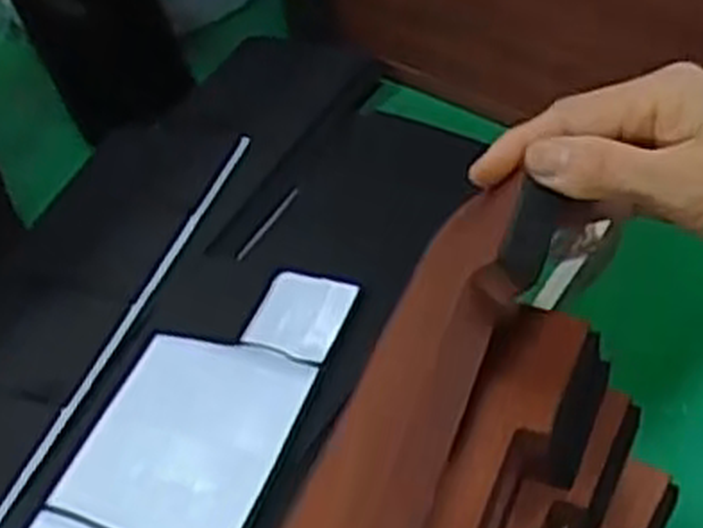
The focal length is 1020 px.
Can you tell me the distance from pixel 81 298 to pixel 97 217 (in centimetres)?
5.9

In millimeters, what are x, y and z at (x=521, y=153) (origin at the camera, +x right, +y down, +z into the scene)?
(56, -37, 334)

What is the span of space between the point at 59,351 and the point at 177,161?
0.137 m

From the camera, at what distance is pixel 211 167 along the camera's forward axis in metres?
0.581

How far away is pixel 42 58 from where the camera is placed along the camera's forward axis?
624 mm

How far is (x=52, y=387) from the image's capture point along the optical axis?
1.631ft

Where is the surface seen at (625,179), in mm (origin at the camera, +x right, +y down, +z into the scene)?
(87, -27, 318)

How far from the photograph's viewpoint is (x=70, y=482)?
1.503ft

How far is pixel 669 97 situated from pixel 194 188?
1.012ft

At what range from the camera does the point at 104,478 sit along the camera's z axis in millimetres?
455

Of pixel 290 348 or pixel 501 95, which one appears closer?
pixel 290 348

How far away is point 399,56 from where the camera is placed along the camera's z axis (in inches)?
24.65

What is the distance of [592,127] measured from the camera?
331 mm

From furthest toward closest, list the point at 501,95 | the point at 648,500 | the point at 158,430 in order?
the point at 501,95 → the point at 158,430 → the point at 648,500

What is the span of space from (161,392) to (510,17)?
0.271 metres

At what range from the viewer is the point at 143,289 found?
1.738 ft

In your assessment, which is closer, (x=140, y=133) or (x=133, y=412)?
(x=133, y=412)

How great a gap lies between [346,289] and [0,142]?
0.283 m

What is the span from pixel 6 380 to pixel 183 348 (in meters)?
0.087

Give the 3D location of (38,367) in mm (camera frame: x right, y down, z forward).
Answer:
(-151, 50, 506)

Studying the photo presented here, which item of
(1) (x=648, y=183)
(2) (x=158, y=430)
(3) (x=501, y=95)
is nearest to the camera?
(1) (x=648, y=183)

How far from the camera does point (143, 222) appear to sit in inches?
22.02

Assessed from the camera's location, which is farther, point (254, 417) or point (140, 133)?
point (140, 133)
